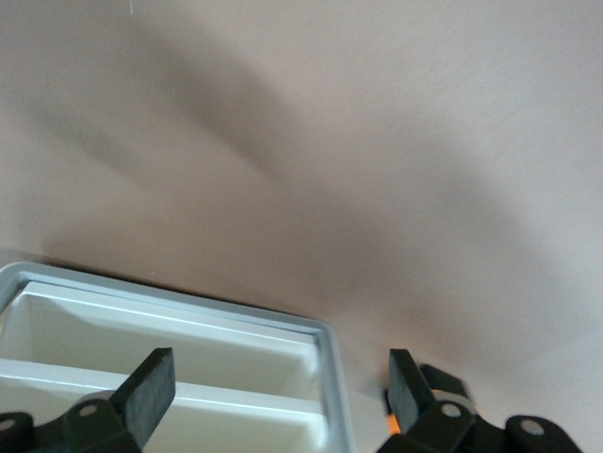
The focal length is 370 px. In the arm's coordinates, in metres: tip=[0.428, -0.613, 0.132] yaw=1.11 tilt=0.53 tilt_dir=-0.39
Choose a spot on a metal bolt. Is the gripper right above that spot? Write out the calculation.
Metal bolt: pixel (530, 427)
Spot straight below the gripper: (281, 206)
Error right in the image ~ 0.067 m
Error up in the image ~ 0.049 m (as if seen from straight overhead; perspective puts the point's pixel below the landing spot)
Image right, in the arm's axes = (cos(yaw), sin(yaw)) = (cos(1.11), sin(1.11)) = (0.445, 0.896)
Image up, in the arm's axes = (-sin(yaw), cos(yaw)) = (-0.896, 0.445)
Move = error right * image right + error up * image up = 0.067 * (0.445, 0.896) + 0.049 * (-0.896, 0.445) = (-0.014, 0.082) m
New position = tip + move = (0.428, -0.613) + (-0.014, 0.082) = (0.414, -0.531) m
Distance to move = sqrt((-0.014)**2 + 0.082**2) = 0.083 m
Lined up (within 0.02 m)? 0.083 >= 0.02, so no
